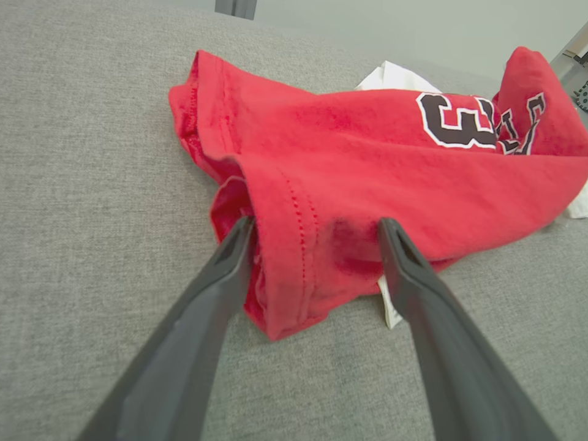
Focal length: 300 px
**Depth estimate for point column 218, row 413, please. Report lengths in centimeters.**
Close to 11.4 centimeters.

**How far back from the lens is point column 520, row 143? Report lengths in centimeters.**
Roughly 21.8 centimeters.

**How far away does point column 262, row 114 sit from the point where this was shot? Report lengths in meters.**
Around 0.158 meters.

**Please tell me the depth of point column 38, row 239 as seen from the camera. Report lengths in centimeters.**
Roughly 12.4 centimeters.

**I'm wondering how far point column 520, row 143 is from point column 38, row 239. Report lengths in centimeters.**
I'd say 30.2 centimeters.

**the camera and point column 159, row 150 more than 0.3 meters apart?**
Nope

